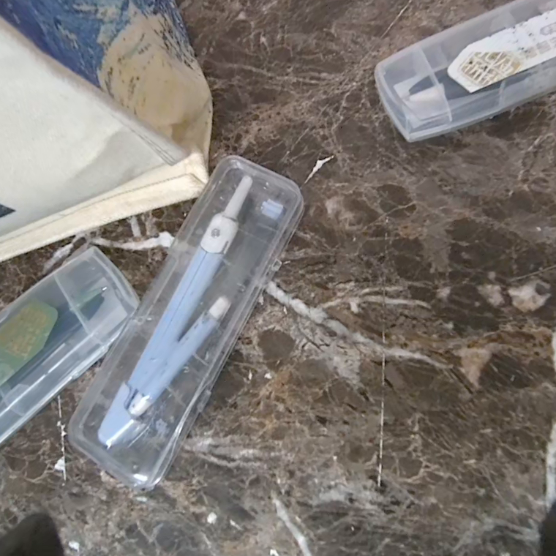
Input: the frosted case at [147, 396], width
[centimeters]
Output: 4.7 cm
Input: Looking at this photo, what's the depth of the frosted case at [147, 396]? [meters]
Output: 0.208 m
